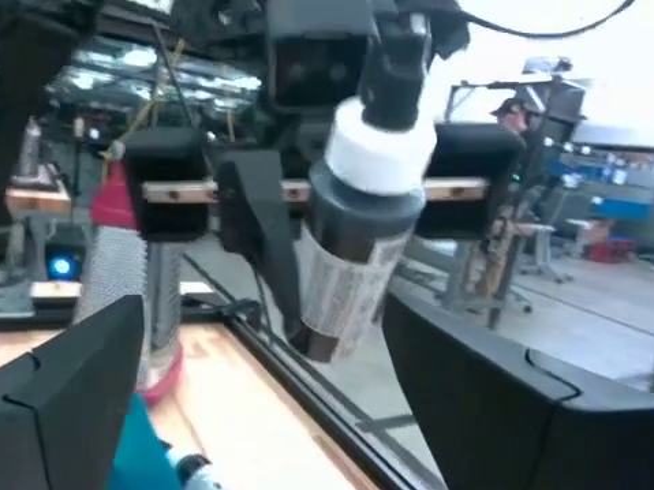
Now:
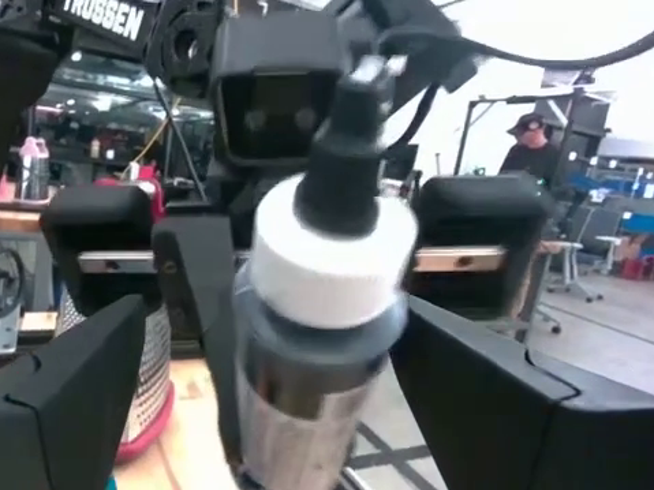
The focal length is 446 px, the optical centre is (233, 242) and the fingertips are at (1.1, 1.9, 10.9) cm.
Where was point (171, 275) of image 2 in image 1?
[228, 199]
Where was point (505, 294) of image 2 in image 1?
[487, 222]
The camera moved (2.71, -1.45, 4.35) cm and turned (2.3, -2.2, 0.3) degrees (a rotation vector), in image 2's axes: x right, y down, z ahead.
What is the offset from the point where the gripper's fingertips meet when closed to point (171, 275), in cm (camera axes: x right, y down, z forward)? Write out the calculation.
In image 1: (228, 199)
Lens distortion: small
With the camera's turn undone = (228, 199) rotated by (-2.3, 2.2, -0.3) degrees = (245, 217)
Parallax in x = 245 - 171 = 74 px
Pixels from centre = 245 - 233 = 12 px
Depth = (focal length · move right - pixels from centre · move ahead) / parallax = (446 · 2.71 - 12 · 4.35) / 74 = (1208.66 - 52.2) / 74 = 1156.46 / 74 = 15.6 cm
Right of the camera = (x - centre x) · depth / focal length = (171 - 233) · 15.6 / 446 = -2.2 cm
Down from the camera = (y - centre y) · depth / focal length = (275 - 242) · 15.6 / 446 = 1.2 cm
From the fingertips = (right, down, depth) - fingertips = (-2.2, 1.2, 15.6) - (1.1, 1.9, 10.9) = (-3.3, -0.7, 4.7) cm
Would closing now pinch that exact spot? no
